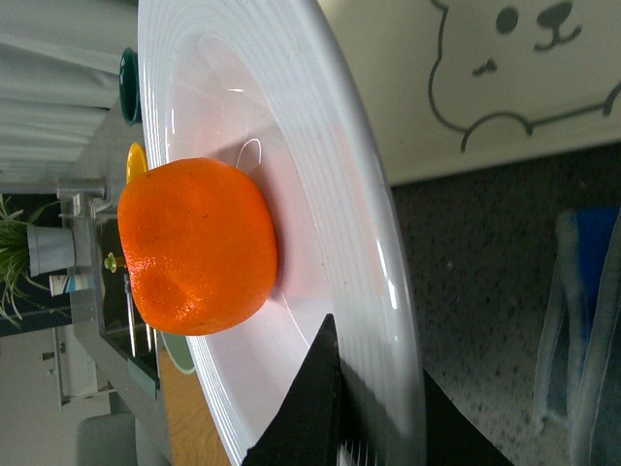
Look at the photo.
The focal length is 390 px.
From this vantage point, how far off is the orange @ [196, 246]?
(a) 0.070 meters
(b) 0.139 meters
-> b
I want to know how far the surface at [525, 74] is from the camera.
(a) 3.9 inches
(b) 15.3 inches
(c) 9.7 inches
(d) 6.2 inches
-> d
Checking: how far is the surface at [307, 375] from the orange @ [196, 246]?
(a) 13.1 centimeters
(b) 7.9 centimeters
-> b
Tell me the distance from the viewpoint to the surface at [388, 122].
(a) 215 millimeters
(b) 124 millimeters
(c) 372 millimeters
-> a
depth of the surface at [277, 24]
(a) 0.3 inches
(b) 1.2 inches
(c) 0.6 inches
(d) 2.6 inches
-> d
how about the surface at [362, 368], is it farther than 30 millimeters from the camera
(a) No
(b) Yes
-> b
